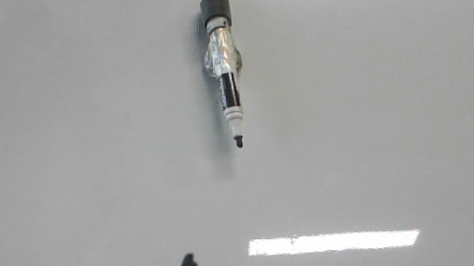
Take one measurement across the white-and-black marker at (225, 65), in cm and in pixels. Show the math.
Actual span ≈ 2.7 cm
Edges: (206, 67), (240, 65)
Span in the image = √((240 − 206)² + (67 − 65)²) = 34 px
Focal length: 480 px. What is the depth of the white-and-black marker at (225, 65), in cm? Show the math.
Distance from the camera = focal length × actual span / span in the image = 480 × 2.7 / 34 = 38.1 cm
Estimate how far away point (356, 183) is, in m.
0.37
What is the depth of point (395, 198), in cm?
36.7
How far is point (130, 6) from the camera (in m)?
0.42
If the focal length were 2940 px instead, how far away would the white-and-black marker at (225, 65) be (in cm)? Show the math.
Distance from the camera = focal length × actual span / span in the image = 2940 × 2.7 / 34 = 233.5 cm
